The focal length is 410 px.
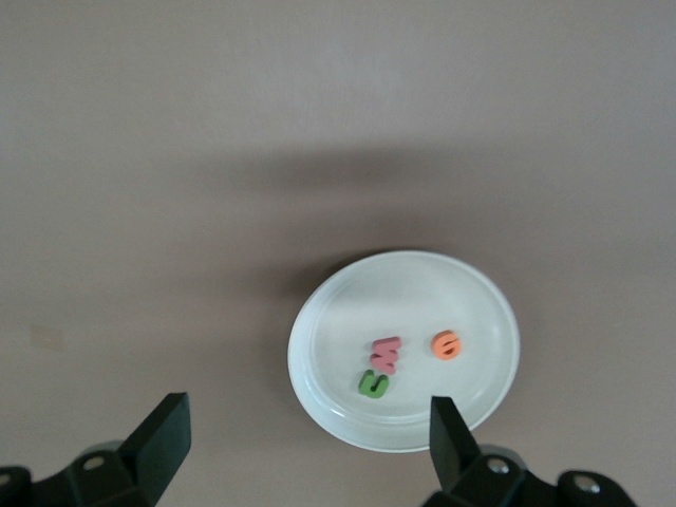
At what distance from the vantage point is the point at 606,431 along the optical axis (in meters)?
0.40

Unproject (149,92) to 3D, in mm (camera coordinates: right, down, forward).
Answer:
(-149, -127, 315)

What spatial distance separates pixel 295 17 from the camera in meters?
0.30

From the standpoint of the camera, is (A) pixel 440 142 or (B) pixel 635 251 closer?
(A) pixel 440 142

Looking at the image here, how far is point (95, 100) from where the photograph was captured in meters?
0.32

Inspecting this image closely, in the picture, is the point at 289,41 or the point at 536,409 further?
the point at 536,409

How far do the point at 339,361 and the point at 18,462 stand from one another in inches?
14.08

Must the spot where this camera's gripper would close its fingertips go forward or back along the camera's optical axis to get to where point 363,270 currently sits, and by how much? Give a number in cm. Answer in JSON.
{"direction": "forward", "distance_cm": 18.1}

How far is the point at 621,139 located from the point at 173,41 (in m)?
0.35

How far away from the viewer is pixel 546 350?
377 millimetres

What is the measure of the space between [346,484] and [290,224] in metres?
0.28

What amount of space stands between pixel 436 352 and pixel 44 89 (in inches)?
15.24

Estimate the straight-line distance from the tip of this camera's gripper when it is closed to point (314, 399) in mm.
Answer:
225

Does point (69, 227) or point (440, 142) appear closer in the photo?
point (440, 142)

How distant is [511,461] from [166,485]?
0.346 ft

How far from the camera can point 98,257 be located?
0.36m

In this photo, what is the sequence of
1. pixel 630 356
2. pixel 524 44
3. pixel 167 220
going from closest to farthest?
pixel 524 44, pixel 167 220, pixel 630 356

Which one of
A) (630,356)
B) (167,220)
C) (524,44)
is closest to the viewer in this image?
(524,44)

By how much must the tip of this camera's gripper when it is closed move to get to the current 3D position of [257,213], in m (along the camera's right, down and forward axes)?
(-0.059, -0.094, 0.179)

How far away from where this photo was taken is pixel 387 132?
1.056 ft

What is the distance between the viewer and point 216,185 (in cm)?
33.6

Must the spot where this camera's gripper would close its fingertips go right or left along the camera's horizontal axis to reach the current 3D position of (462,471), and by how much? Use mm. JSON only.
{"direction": "right", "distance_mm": 44}

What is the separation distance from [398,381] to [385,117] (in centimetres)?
23.6

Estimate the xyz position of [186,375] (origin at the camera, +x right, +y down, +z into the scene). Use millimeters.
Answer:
(-148, 115, 390)

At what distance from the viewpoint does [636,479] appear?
417 millimetres

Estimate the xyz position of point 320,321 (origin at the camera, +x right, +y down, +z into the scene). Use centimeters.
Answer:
(-1.8, 5.9, 36.2)

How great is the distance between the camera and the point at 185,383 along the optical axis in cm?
39.3
